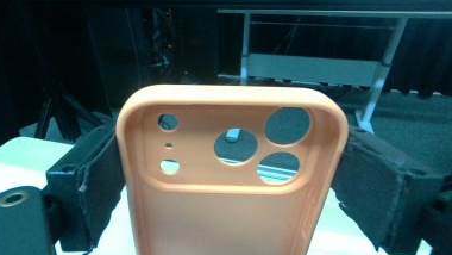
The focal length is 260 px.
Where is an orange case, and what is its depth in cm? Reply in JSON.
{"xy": [215, 217], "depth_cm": 10.1}
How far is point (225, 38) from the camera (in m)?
1.901
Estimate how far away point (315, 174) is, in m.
0.091
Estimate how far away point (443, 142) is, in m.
1.460
